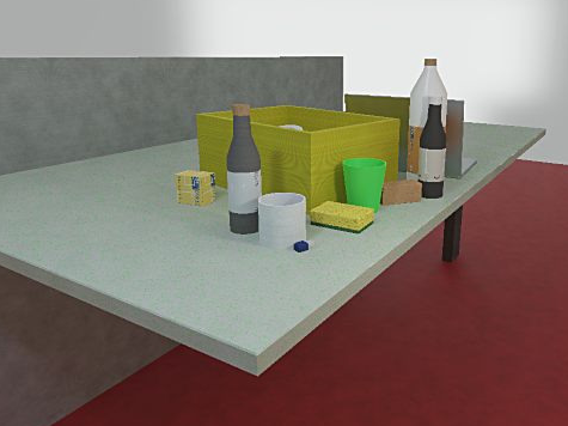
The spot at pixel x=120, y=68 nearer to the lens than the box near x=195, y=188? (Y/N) N
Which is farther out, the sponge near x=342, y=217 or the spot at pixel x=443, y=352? the spot at pixel x=443, y=352
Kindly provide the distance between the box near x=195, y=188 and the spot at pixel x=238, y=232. about 20.7 centimetres
